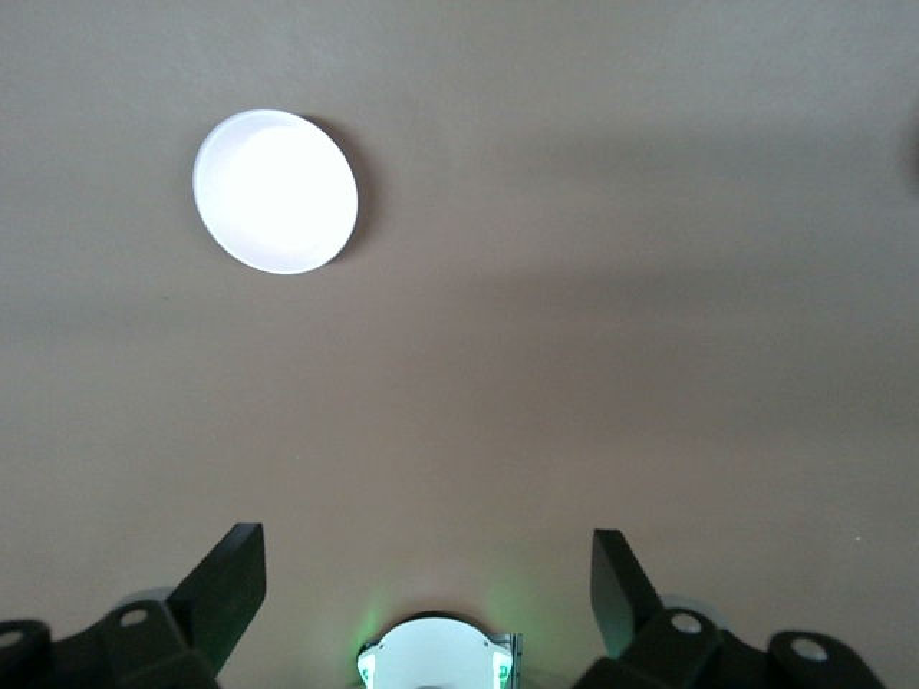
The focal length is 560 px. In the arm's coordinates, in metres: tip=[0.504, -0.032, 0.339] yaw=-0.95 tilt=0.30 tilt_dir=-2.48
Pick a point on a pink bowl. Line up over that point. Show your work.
Pink bowl: pixel (276, 190)
Going straight down, the gripper lands at: (445, 273)
Error right in the image ≈ -0.132 m
Error up in the image ≈ 0.073 m
Image right, in the arm's axes = (cos(yaw), sin(yaw)) = (cos(-0.95), sin(-0.95)) = (0.582, -0.813)
Image up, in the arm's axes = (-sin(yaw), cos(yaw)) = (0.813, 0.582)
Move = error right × image right + error up × image up = -0.132 × (0.582, -0.813) + 0.073 × (0.813, 0.582) = (-0.017, 0.150) m
Target = tip + move = (0.504, -0.032) + (-0.017, 0.150) = (0.487, 0.118) m
Length of the move = √((-0.017)² + 0.150²) = 0.151 m
Lined up to begin with (within 0.02 m)? 0.151 ≥ 0.02, so no
